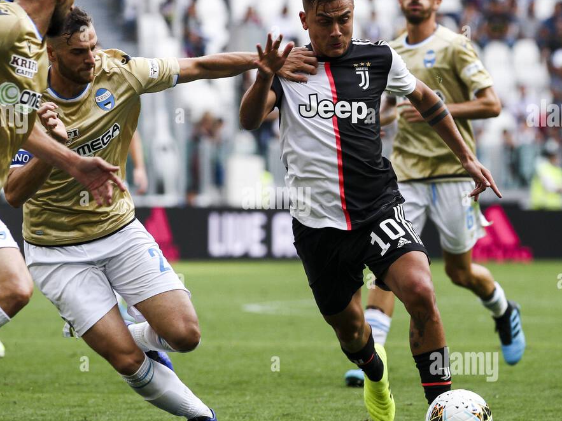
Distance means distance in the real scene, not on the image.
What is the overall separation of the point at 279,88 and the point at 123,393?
277cm

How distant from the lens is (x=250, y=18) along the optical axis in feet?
79.0

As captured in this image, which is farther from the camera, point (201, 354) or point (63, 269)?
point (201, 354)

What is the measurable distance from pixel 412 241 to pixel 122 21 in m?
20.6

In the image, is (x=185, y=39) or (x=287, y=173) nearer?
(x=287, y=173)

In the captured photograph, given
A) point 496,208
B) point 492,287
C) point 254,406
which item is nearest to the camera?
point 254,406

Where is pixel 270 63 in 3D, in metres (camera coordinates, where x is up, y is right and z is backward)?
(0.75, -0.06, -5.95)

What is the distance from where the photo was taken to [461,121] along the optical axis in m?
8.85

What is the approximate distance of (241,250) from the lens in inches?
842

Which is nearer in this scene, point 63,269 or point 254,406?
point 63,269

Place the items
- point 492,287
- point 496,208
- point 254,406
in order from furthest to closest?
point 496,208, point 492,287, point 254,406

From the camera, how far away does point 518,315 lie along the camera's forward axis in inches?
370

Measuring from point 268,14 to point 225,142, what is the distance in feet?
21.4

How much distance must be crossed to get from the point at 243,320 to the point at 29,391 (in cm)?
493

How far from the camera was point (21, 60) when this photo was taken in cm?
549

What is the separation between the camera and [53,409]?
723cm

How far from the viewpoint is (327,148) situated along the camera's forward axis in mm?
6296

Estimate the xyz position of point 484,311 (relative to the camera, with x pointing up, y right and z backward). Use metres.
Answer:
(-1.20, 2.42, -13.79)

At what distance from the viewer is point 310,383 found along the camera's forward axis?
848 centimetres

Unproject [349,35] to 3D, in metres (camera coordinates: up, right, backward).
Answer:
(0.95, 0.37, -6.33)

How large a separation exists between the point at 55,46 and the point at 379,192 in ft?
6.16

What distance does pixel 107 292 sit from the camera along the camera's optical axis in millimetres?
6174

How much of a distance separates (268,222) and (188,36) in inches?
212
